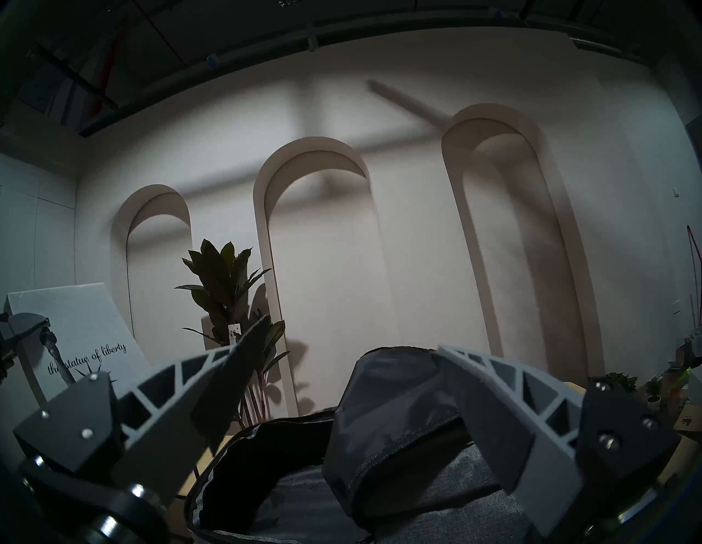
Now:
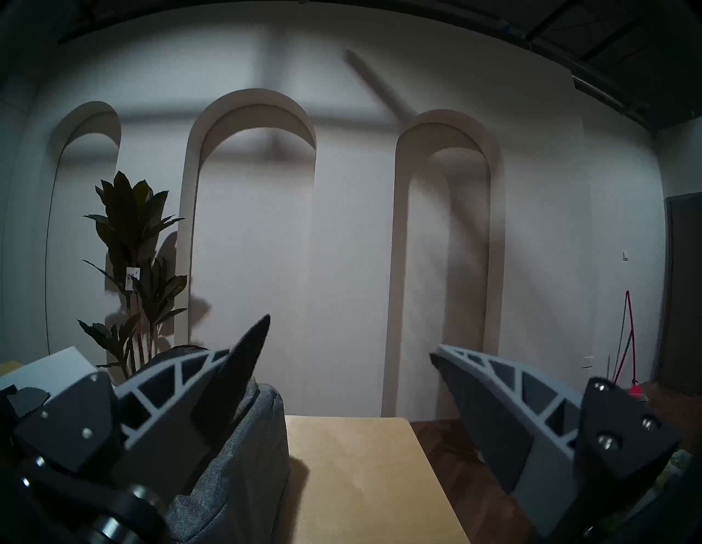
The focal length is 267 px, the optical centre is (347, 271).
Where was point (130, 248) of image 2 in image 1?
[227, 306]
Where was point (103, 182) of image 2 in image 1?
[191, 252]
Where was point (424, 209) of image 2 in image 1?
[484, 202]
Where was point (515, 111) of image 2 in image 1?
[536, 86]
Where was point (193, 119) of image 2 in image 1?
[253, 180]
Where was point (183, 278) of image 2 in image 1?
[281, 323]
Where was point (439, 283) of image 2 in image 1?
[521, 269]
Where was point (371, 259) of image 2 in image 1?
[451, 261]
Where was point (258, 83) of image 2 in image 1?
[300, 133]
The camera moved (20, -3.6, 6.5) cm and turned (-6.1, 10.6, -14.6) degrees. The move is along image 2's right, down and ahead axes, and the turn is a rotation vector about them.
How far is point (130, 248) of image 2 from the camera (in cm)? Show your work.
Same point in image 1: (227, 306)
Lens distortion: too large to triangulate
Estimated depth: about 130.9 cm
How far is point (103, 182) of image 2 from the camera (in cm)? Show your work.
Same point in image 1: (191, 252)
Lens distortion: too large to triangulate
Estimated depth: about 111.4 cm
